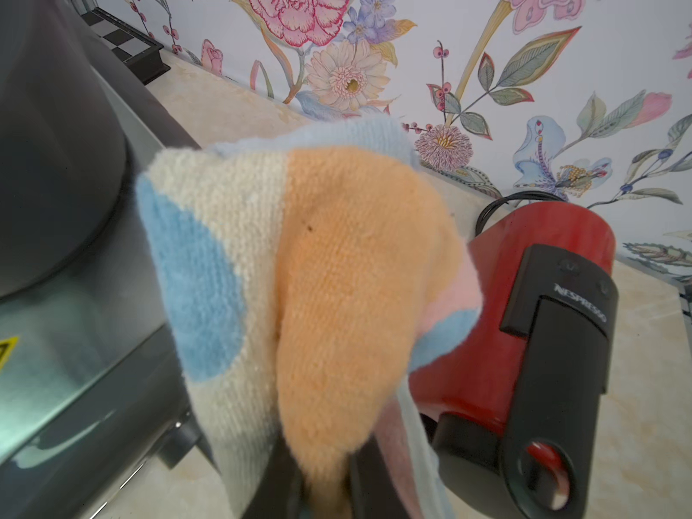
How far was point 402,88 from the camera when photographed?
1.442 ft

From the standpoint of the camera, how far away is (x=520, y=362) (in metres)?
0.184

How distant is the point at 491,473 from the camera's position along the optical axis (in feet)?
0.528

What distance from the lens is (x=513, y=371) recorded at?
18.2 centimetres

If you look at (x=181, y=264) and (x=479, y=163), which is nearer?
(x=181, y=264)

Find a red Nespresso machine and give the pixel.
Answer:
[545, 323]

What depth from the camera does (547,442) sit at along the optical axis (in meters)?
0.158

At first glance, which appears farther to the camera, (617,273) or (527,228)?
(617,273)

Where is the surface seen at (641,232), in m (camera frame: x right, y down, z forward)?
(0.464, -0.041, 0.502)

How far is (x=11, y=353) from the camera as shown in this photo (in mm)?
89

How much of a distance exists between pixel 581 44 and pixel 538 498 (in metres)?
0.420

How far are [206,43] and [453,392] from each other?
61.8cm

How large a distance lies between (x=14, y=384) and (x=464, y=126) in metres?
0.521

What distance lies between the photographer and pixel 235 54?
488 mm

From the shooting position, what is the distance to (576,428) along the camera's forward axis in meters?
0.162

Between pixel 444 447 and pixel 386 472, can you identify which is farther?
pixel 444 447

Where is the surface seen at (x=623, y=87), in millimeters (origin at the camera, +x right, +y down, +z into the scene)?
(321, -188, 362)

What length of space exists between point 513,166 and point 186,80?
572 millimetres
